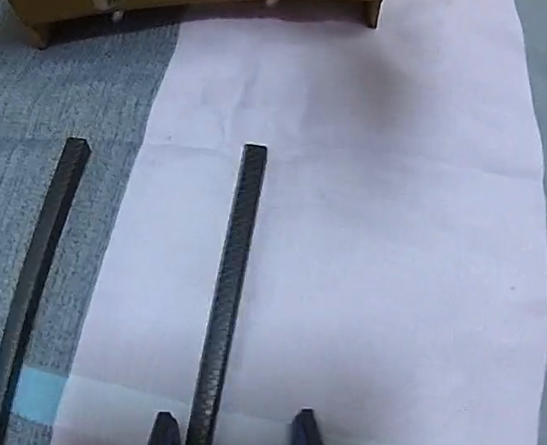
From where the camera sits, does the spot at pixel (208, 408) lie nearer than the spot at pixel (396, 108)?

Yes.

Please tell me the depth of the spot at pixel (446, 306) as seen from the camera. Answer in meters.

About 0.13 metres.

What depth does the camera see the spot at pixel (85, 369) at in meters?

About 0.13 metres.

Using depth, how far is the spot at pixel (85, 369) from the spot at pixel (396, 108) in meters?

About 0.13 metres.

At what distance from the camera does the spot at pixel (104, 369) appear in meters?

About 0.13 metres.

Give the depth of the spot at pixel (63, 368) relative to the camera. Answer in meters.

About 0.13 metres.

